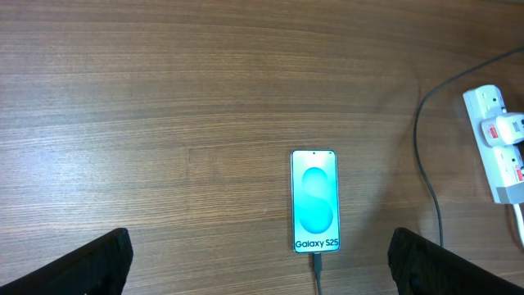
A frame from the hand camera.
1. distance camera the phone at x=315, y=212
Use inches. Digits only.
15.0
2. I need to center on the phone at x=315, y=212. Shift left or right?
right
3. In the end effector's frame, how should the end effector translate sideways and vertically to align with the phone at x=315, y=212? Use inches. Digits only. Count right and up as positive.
3.0, -7.0
